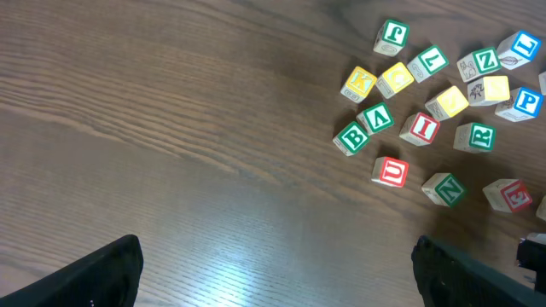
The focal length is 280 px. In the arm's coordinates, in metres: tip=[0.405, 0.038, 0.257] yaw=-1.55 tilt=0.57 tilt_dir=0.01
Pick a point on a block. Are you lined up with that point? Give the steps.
Block: at (518, 109)
Spot straight below the gripper: (271, 202)
Error right in the picture ~ 0.300 m
Error up in the picture ~ 0.118 m
Picture right, in the arm's axes = (cos(yaw), sin(yaw)) = (cos(-1.55), sin(-1.55)) = (0.021, -1.000)
Picture up, in the arm's axes = (-sin(yaw), cos(yaw)) = (1.000, 0.021)
Move = error right * picture right + error up * picture up = 0.300 * (0.021, -1.000) + 0.118 * (1.000, 0.021) = (0.124, -0.298) m
Target = tip + move = (0.405, 0.038) + (0.124, -0.298) = (0.529, -0.260) m
Length of the move = sqrt(0.124**2 + (-0.298)**2) = 0.323 m
Lined up (within 0.02 m)? 0.323 >= 0.02, so no
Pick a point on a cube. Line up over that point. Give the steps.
Cube: at (518, 48)
Spot straight below the gripper: (271, 202)
Error right in the picture ~ 0.304 m
Error up in the picture ~ 0.196 m
Picture right, in the arm's axes = (cos(yaw), sin(yaw)) = (cos(-1.55), sin(-1.55)) = (0.021, -1.000)
Picture up, in the arm's axes = (-sin(yaw), cos(yaw)) = (1.000, 0.021)
Move = error right * picture right + error up * picture up = 0.304 * (0.021, -1.000) + 0.196 * (1.000, 0.021) = (0.202, -0.300) m
Target = tip + move = (0.405, 0.038) + (0.202, -0.300) = (0.607, -0.262) m
Length of the move = sqrt(0.202**2 + (-0.300)**2) = 0.362 m
Lined up before the move (within 0.02 m)? 0.362 >= 0.02, so no
